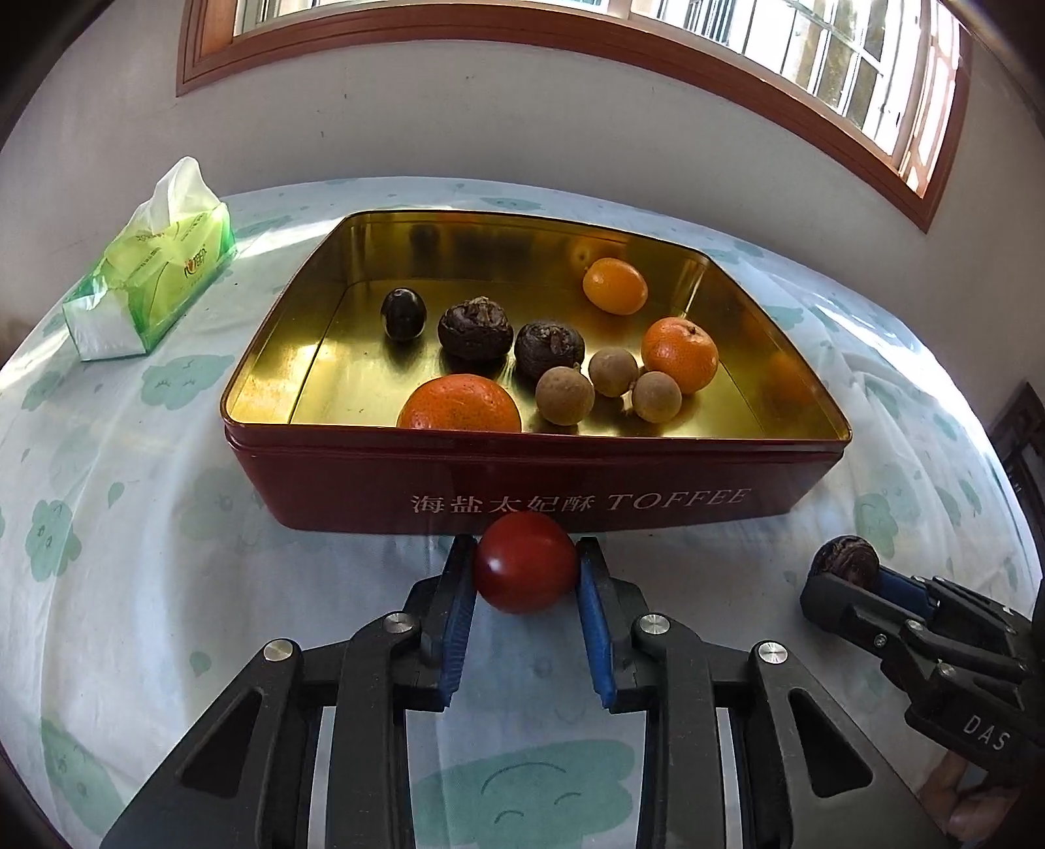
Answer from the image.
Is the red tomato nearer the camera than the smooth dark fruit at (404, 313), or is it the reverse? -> The red tomato
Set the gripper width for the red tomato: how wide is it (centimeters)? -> 3.0 centimeters
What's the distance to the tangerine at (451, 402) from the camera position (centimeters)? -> 11.9 centimeters
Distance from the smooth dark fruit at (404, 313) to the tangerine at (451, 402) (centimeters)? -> 8.9 centimeters
